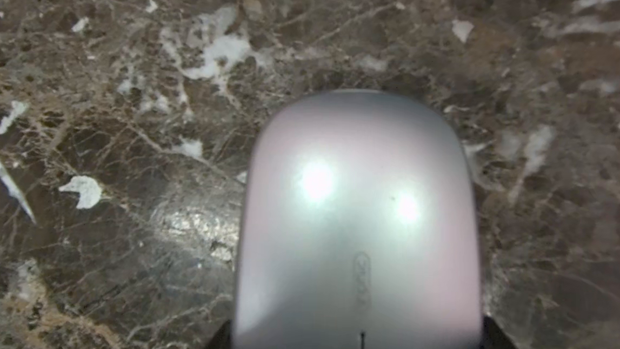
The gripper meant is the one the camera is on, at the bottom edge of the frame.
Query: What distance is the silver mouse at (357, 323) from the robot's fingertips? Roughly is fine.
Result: It measures 2 centimetres.
